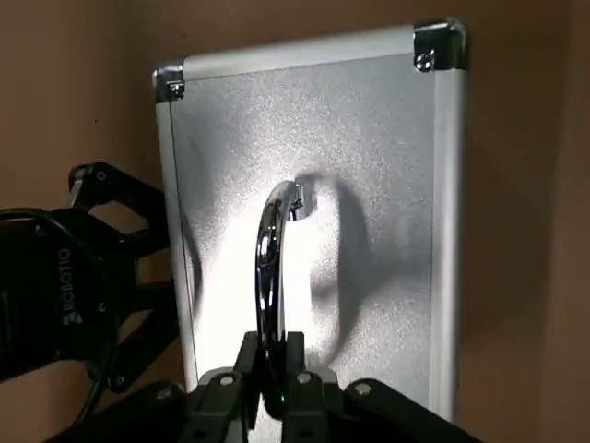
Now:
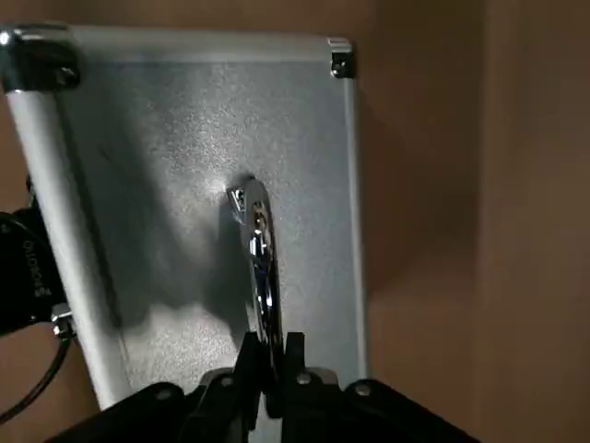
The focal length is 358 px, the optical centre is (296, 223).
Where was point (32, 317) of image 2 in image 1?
[58, 351]
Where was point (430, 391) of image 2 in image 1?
out of view
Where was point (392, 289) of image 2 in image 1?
[470, 342]
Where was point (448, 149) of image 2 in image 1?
[553, 179]
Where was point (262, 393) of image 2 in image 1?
on the gripper
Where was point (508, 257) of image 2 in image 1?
out of view
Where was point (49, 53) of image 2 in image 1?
moved
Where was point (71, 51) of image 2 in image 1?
moved
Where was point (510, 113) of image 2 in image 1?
out of view
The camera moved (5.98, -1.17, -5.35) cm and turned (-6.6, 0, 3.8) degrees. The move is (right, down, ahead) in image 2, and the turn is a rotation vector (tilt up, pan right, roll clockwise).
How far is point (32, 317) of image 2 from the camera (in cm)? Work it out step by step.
Match in image 1: (58, 351)
Lens distortion: small
Without the rotation = (58, 351) rotated by (6.6, 0, -3.8) degrees = (74, 321)
Shift in x = 74 − 32 = 42 px
Pixels from centre = 74 − 296 = -222 px
Depth = (focal length × move right − pixels from centre × move ahead) / shift = (358 × 5.98 − (-222) × (-5.35)) / 42 = (2140.84 − 1187.7) / 42 = 953.14 / 42 = 22.7 cm
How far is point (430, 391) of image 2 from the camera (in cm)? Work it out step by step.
Match in image 1: out of view, so can't triangulate
Depth ≈ 40.7 cm
